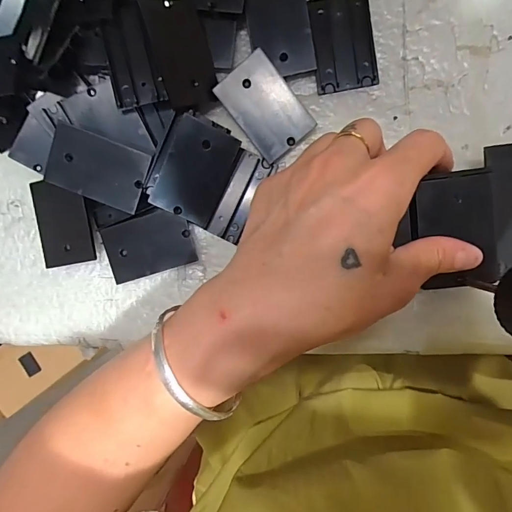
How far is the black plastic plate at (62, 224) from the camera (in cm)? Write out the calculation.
Opposite edges: (43, 181), (60, 266)
Actual span: about 5.5 cm
Span in pixels = sqrt((60 - 43)^2 + (266 - 181)^2) = 87 px
Focal length: about 370 px
Distance from the camera = focal length * actual span / span in pixels = 370 * 5.5 / 87 = 23.4 cm
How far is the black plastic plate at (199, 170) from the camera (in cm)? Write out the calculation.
Opposite edges: (214, 123), (174, 214)
Actual span: about 5.9 cm
Span in pixels = sqrt((214 - 174)^2 + (214 - 123)^2) = 99 px
Distance from the camera = focal length * actual span / span in pixels = 370 * 5.9 / 99 = 22.1 cm
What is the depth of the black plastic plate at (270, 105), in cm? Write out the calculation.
Opposite edges: (235, 68), (294, 146)
Actual span: about 5.7 cm
Span in pixels = sqrt((294 - 235)^2 + (146 - 68)^2) = 98 px
Distance from the camera = focal length * actual span / span in pixels = 370 * 5.7 / 98 = 21.5 cm
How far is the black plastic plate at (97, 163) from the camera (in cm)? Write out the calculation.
Opposite edges: (50, 150), (143, 186)
Actual span: about 5.8 cm
Span in pixels = sqrt((143 - 50)^2 + (186 - 150)^2) = 100 px
Distance from the camera = focal length * actual span / span in pixels = 370 * 5.8 / 100 = 21.5 cm
